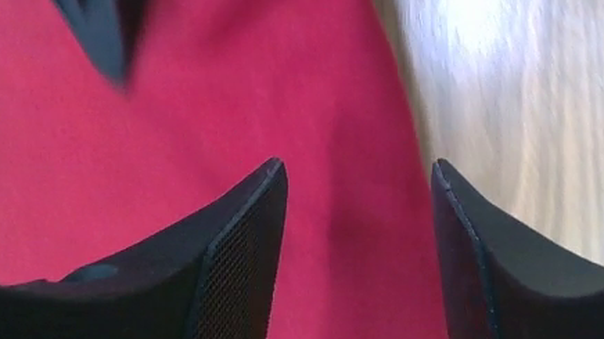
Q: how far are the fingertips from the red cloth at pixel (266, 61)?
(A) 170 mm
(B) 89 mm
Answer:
(B)
